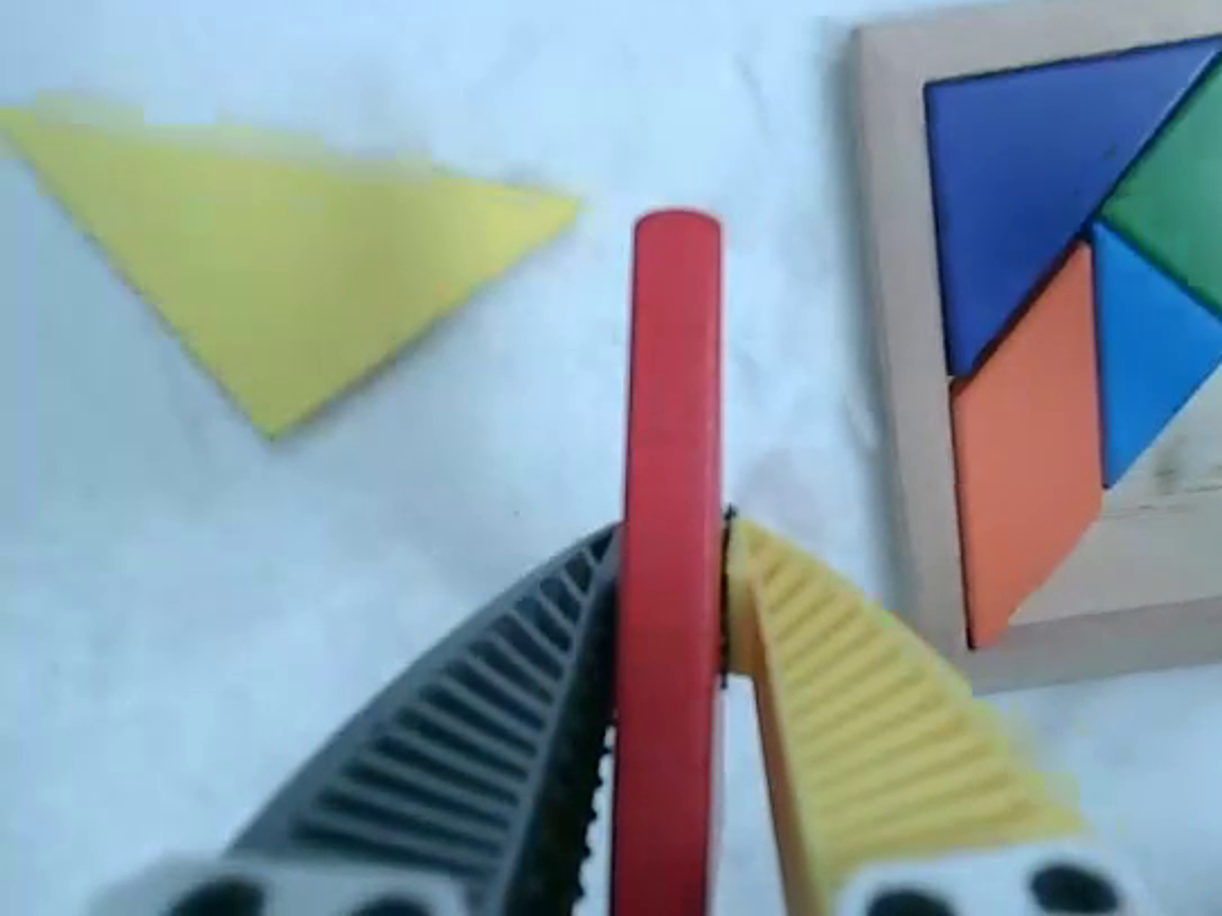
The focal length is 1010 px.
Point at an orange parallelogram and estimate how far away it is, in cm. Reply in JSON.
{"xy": [1034, 455], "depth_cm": 18.6}
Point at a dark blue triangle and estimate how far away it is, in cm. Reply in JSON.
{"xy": [1025, 174], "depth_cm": 17.0}
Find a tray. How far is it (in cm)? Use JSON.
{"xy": [890, 334], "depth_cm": 18.0}
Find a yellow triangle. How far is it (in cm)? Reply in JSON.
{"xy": [295, 250], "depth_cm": 17.1}
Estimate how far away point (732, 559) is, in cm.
12.1
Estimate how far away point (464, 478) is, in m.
0.19
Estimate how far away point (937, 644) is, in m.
0.20
